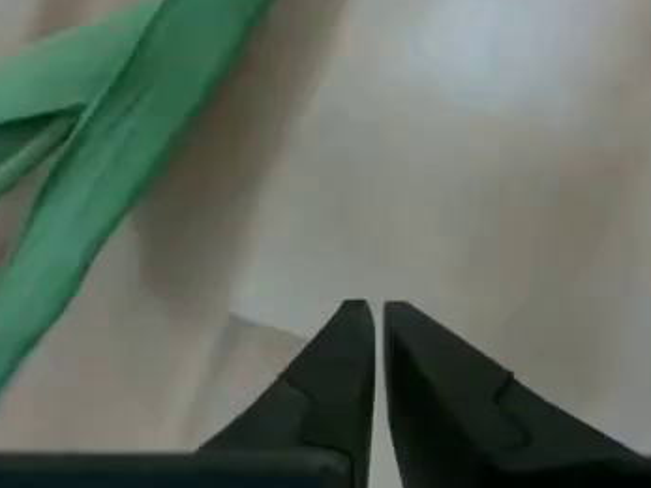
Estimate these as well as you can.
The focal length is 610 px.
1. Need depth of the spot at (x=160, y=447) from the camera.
13.4 cm
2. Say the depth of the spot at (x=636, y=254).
12.6 cm
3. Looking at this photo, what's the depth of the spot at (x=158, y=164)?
10.6 cm
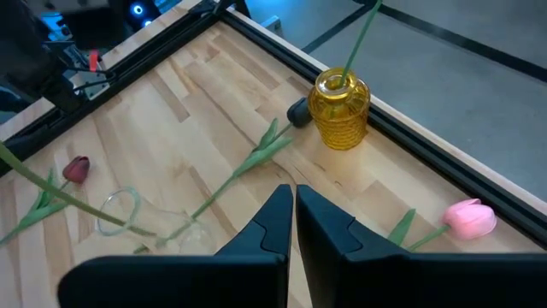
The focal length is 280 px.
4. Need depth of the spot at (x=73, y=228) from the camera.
43.9 cm
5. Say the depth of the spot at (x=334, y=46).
168.8 cm
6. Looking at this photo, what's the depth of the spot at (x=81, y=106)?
57.6 cm
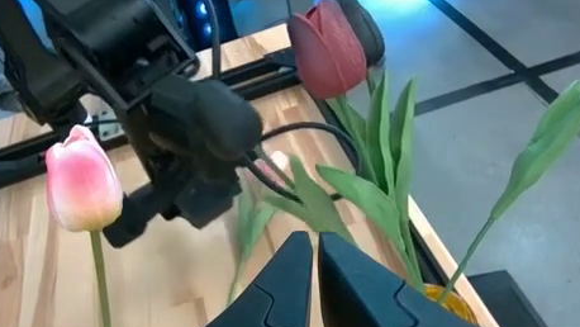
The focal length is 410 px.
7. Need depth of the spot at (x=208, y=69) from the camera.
75.2 cm
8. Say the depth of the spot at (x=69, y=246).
53.3 cm
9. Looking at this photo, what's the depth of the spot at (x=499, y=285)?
73.7 cm
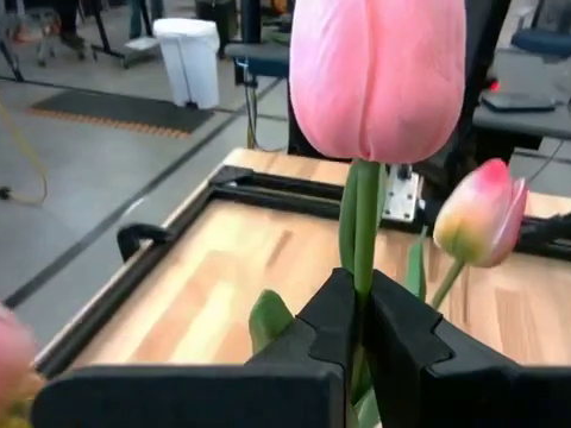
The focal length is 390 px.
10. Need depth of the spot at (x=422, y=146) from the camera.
8.1 cm
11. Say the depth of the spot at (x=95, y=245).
188.1 cm
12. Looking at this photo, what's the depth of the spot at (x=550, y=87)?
89.4 cm
